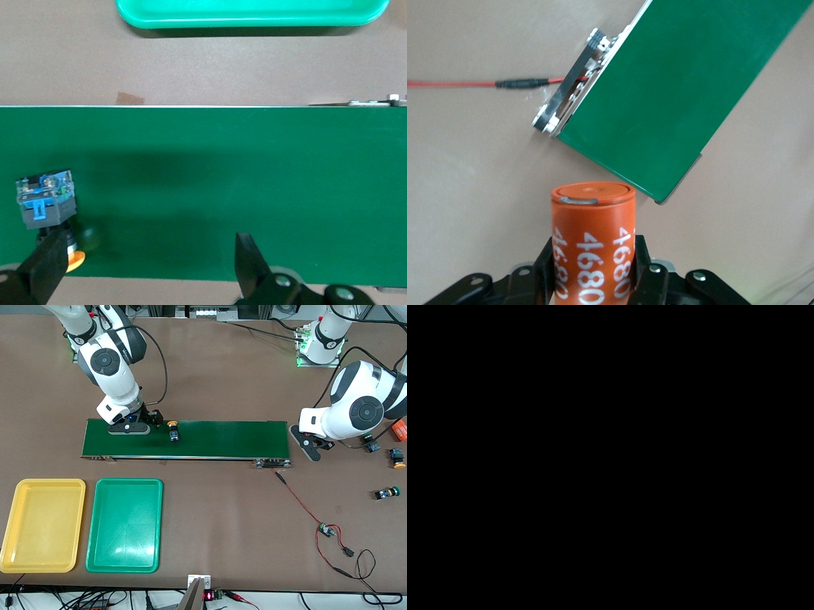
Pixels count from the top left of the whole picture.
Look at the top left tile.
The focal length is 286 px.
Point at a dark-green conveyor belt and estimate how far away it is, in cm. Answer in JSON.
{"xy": [230, 177], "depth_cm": 23.4}
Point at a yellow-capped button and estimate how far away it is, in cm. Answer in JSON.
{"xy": [76, 259], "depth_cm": 23.6}
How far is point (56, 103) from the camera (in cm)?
30.7
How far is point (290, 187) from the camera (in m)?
0.232
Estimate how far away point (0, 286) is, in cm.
10.0
